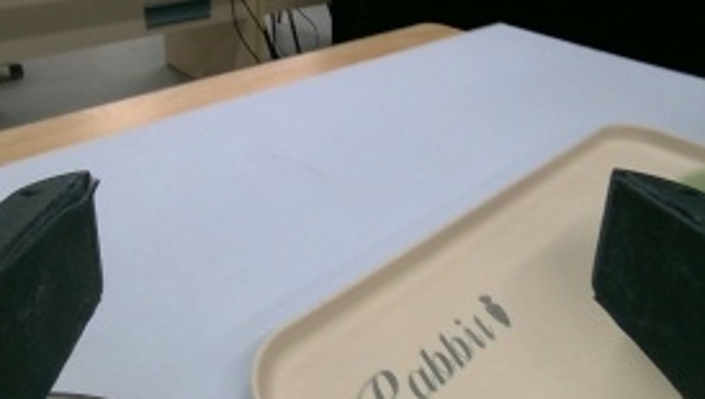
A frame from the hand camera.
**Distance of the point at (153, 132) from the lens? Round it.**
0.38 m, roughly.

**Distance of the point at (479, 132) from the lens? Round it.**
0.44 m, roughly.

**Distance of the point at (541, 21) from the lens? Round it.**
1.17 m, roughly.

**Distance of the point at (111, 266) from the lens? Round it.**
0.27 m, roughly.

